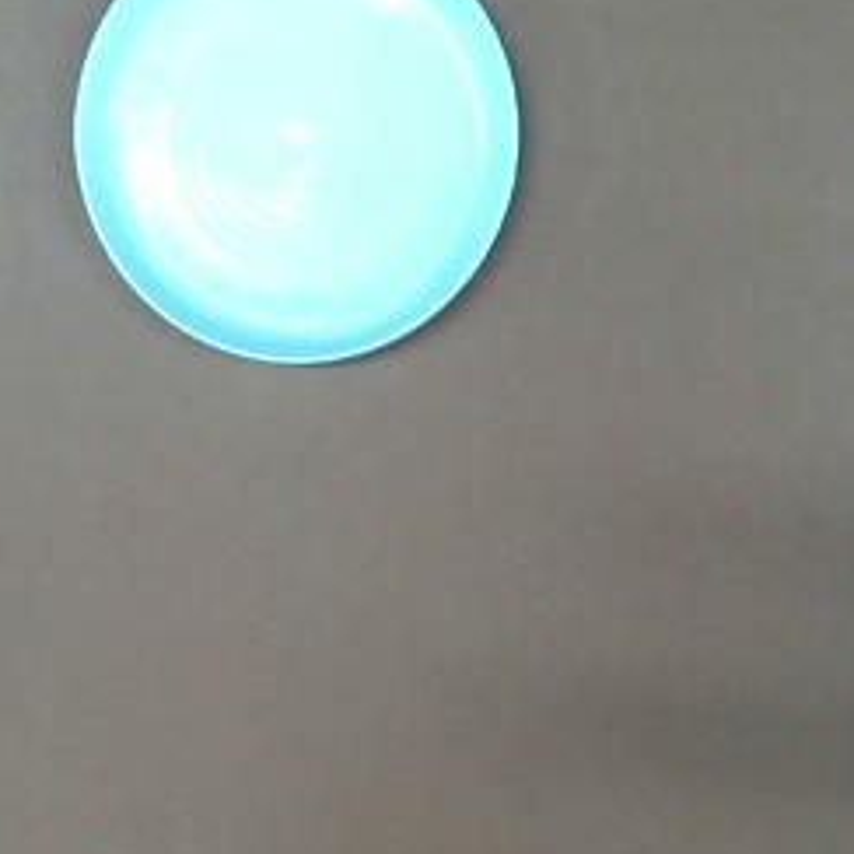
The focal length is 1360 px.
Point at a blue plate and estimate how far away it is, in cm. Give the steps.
Location: (299, 117)
Opposite edges: (75, 133), (516, 133)
Apparent size = 516 - 75 = 441 px
Real size: about 18.5 cm
Distance from the camera = focal length * real size / apparent size = 1360 * 18.5 / 441 = 57.1 cm
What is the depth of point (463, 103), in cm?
56.8
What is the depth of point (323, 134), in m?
0.57
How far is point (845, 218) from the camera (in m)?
0.58
